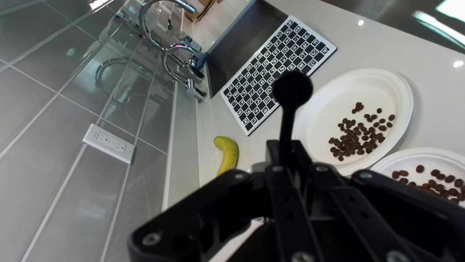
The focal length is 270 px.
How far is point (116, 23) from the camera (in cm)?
115.2
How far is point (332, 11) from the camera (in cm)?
71.7
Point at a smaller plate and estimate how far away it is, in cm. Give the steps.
Location: (440, 159)
Opposite edges: (416, 183), (422, 147)
Size in the image = √((422 - 416)² + (183 - 147)²) = 36 px
True size ≈ 4.6 cm
Distance from the camera = focal length × true size / size in the image = 270 × 4.6 / 36 = 34.5 cm
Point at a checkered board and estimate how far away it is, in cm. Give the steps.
Location: (296, 49)
Opposite edges: (232, 113), (314, 31)
Size in the image = √((314 - 232)² + (113 - 31)²) = 116 px
True size ≈ 29.3 cm
Distance from the camera = focal length × true size / size in the image = 270 × 29.3 / 116 = 68.2 cm
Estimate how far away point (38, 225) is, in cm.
40.1
